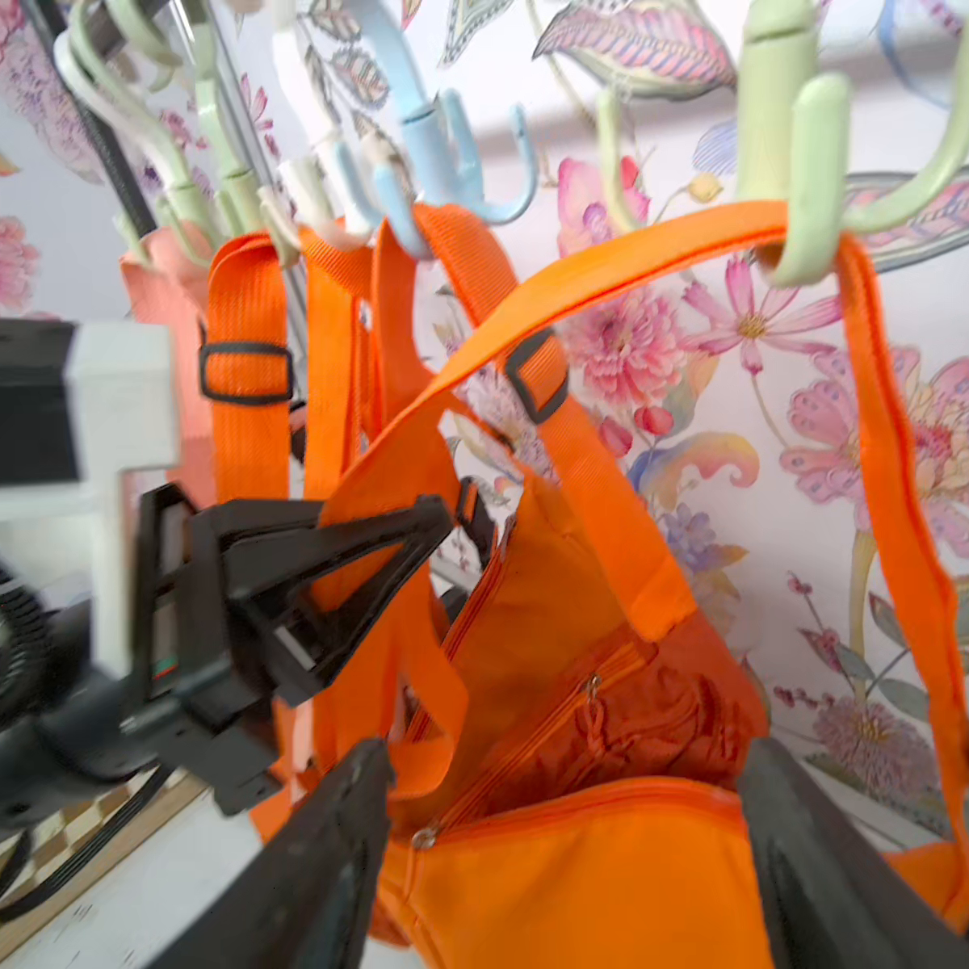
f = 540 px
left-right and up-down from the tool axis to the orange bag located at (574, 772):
0.5 centimeters right, 26.0 centimeters down
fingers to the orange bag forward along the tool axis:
18.7 centimeters
